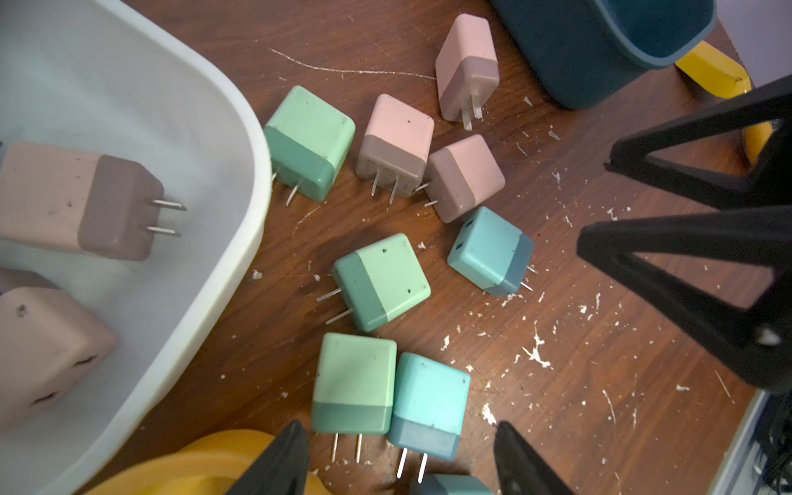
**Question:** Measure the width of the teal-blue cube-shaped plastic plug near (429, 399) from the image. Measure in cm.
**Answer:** I'd say 4.2 cm.

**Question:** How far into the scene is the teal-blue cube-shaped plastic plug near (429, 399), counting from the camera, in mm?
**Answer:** Roughly 152 mm from the viewpoint.

